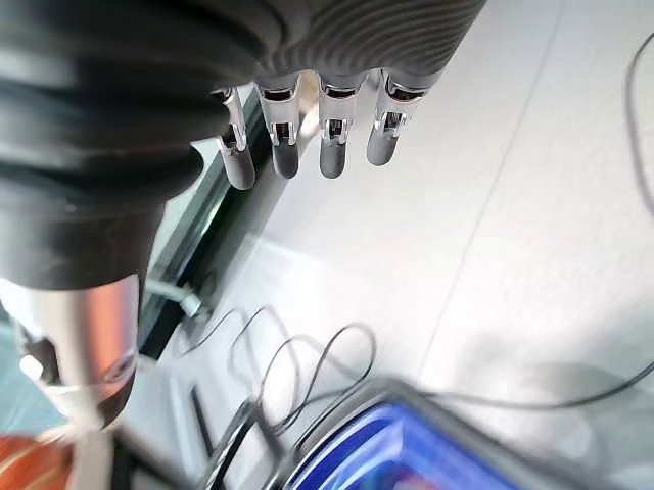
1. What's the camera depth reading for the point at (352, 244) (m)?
0.909
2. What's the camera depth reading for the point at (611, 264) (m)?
0.487
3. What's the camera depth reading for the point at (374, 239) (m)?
0.858
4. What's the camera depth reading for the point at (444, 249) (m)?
0.700
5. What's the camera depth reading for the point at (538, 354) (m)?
0.506
